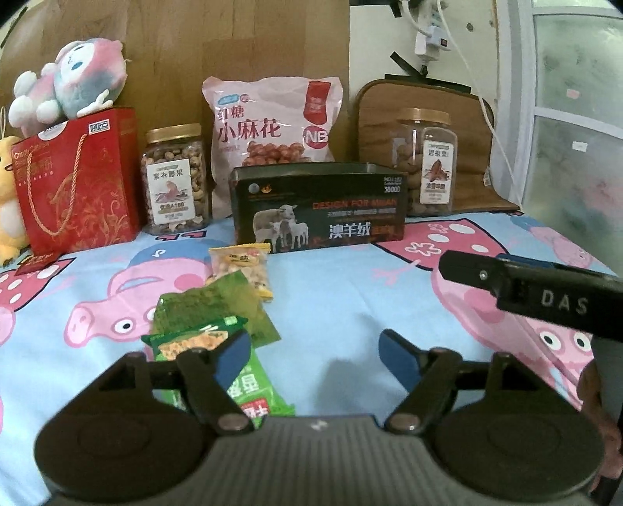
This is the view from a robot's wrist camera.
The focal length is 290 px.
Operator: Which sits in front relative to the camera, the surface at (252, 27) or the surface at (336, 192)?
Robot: the surface at (336, 192)
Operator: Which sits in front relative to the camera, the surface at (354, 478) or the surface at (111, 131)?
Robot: the surface at (354, 478)
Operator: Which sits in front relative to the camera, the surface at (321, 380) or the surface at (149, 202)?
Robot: the surface at (321, 380)
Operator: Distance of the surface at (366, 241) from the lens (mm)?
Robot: approximately 337mm
